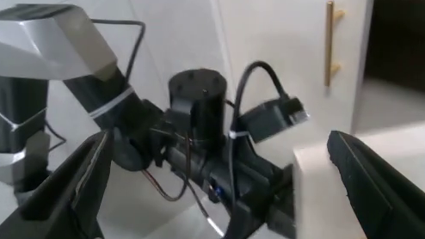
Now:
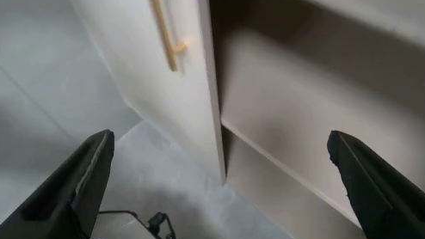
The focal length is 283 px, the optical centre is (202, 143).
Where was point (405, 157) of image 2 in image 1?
out of view
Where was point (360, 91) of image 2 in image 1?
out of view
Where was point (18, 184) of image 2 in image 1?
[148, 203]
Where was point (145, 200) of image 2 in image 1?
[254, 236]
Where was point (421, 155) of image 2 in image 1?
out of view
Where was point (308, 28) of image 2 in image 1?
out of view
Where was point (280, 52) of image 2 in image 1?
[406, 94]
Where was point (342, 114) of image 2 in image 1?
out of view
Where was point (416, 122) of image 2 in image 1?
out of view
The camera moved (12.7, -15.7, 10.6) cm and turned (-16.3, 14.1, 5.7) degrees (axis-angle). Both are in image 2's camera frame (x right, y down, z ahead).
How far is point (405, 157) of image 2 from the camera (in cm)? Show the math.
Match in image 1: out of view, so can't triangulate
Depth by eye ≈ 43.0 cm
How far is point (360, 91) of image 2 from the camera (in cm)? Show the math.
Match in image 1: out of view, so can't triangulate
Depth by eye ≈ 50.0 cm
